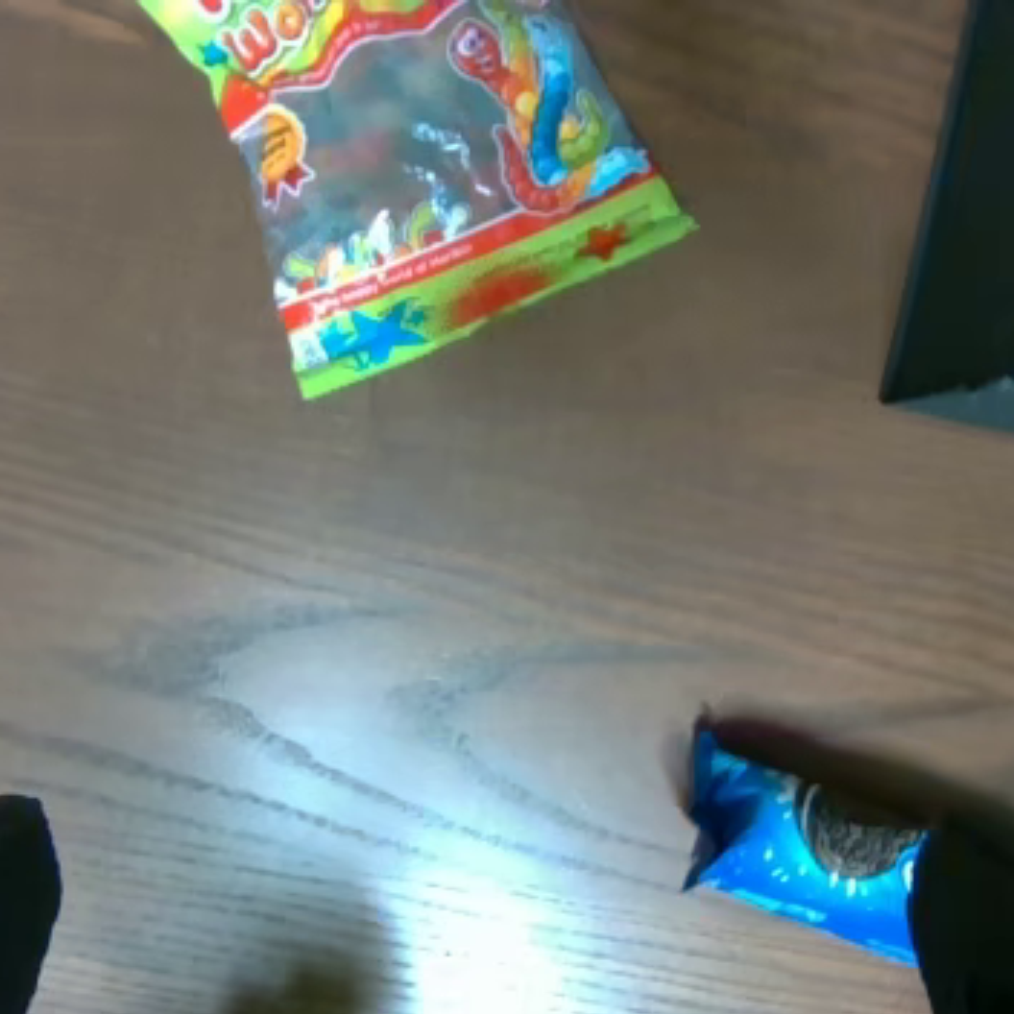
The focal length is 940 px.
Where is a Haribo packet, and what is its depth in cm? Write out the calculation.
Location: (459, 188)
Edges: (253, 190), (587, 54)
Size in the image = √((587 - 253)² + (190 - 54)²) = 361 px
Actual size ≈ 11.8 cm
Depth = focal length · actual size / size in the image = 940 · 11.8 / 361 = 30.7 cm
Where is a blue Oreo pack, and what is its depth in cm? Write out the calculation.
Location: (819, 865)
Edges: (782, 913), (827, 791)
Size in the image = √((827 - 782)² + (913 - 791)²) = 130 px
Actual size ≈ 4.2 cm
Depth = focal length · actual size / size in the image = 940 · 4.2 / 130 = 30.4 cm
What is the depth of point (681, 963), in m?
0.340
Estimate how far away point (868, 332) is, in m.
0.332
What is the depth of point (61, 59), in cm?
32.5
